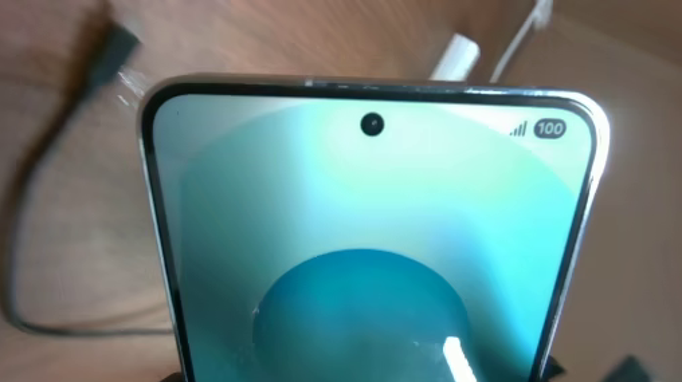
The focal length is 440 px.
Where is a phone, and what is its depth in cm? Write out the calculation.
Location: (369, 207)
Edges: (165, 278), (564, 288)
Apparent span = sqrt((564 - 165)^2 + (288 - 278)^2) = 399 px
Real span ≈ 7.0 cm
Distance from the camera = focal length * real span / apparent span = 440 * 7.0 / 399 = 7.7 cm
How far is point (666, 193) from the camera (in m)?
0.799
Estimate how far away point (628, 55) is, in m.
0.795
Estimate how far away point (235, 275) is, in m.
0.076
